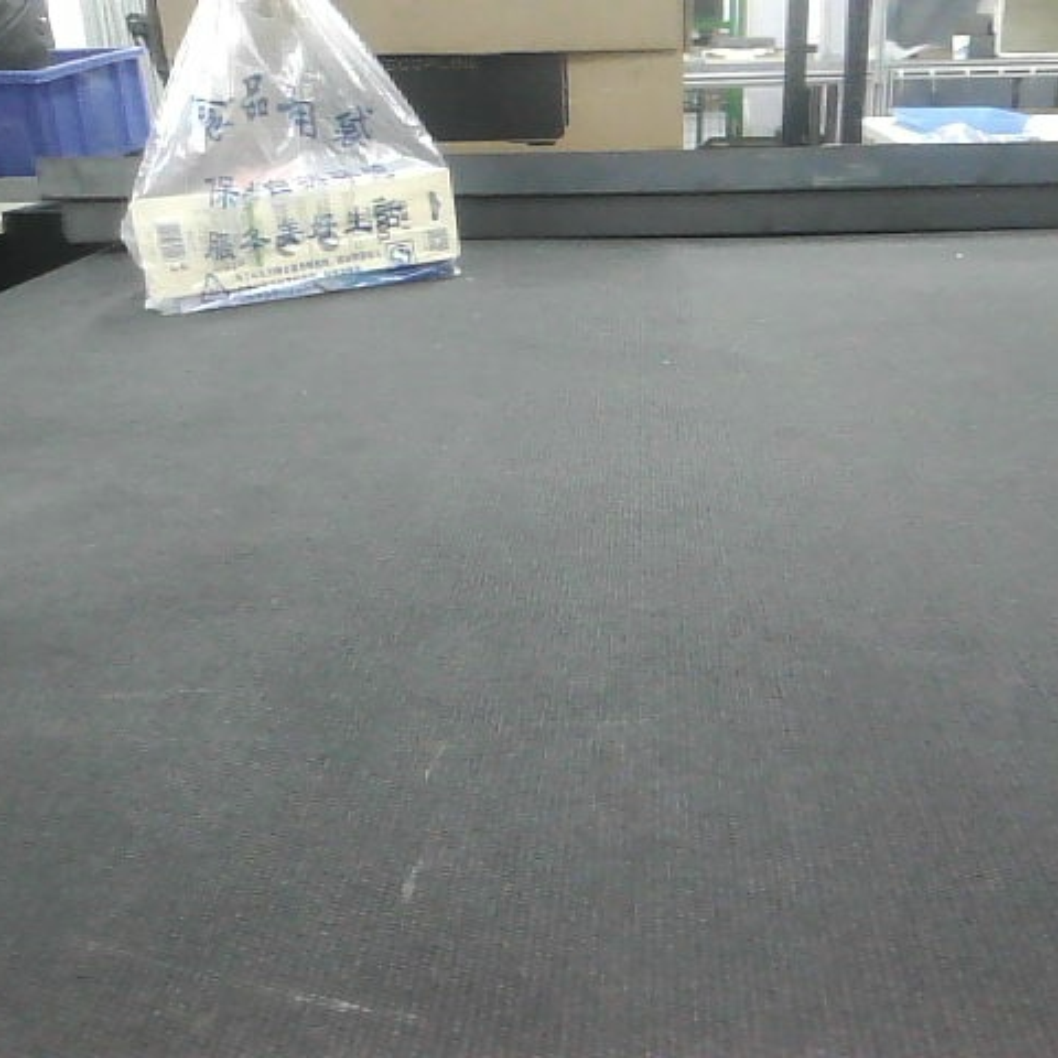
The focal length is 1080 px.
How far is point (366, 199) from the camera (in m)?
0.845
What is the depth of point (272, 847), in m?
0.275
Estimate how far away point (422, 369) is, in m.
0.658
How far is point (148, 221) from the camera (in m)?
0.778
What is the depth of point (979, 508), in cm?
46.1
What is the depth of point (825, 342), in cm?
70.5
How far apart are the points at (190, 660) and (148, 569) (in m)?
0.081
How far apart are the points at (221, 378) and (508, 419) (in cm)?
20.5
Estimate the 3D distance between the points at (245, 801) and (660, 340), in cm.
48.8
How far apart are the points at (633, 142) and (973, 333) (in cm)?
46.6
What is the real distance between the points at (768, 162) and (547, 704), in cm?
79.2
